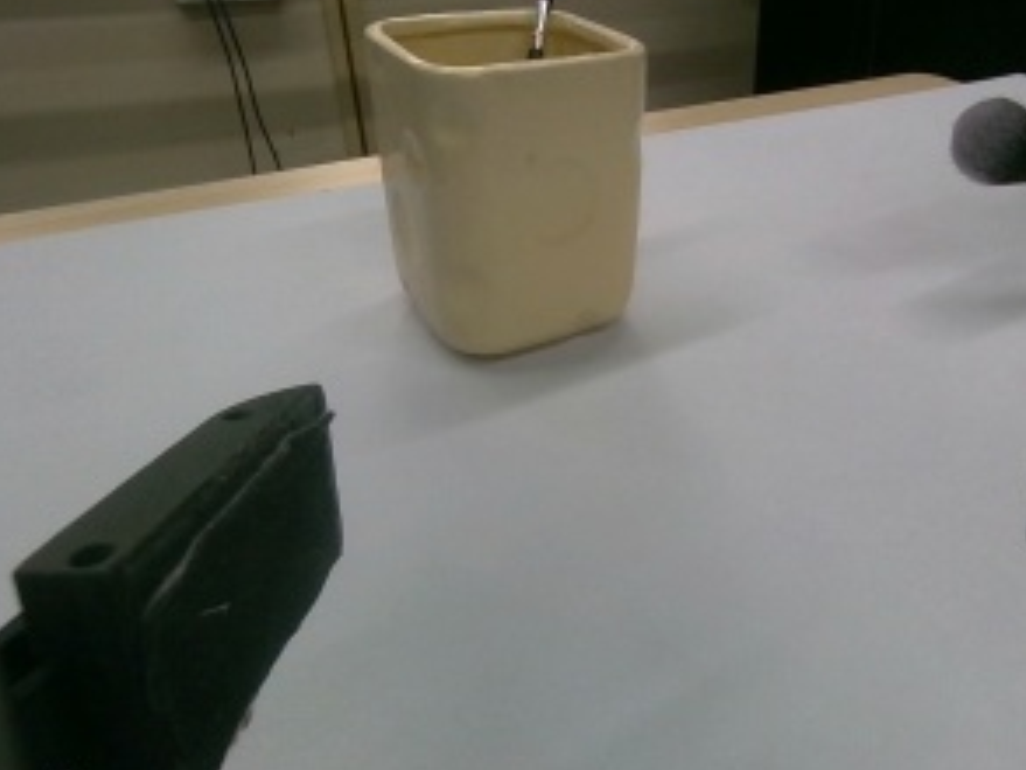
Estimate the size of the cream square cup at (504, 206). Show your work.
Real size: about 13.4 cm
Edges: (504, 12), (504, 351)
Size in the image = 351 - 12 = 339 px
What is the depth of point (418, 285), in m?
0.295
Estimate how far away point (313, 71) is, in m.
1.356
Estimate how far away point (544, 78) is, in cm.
23.6
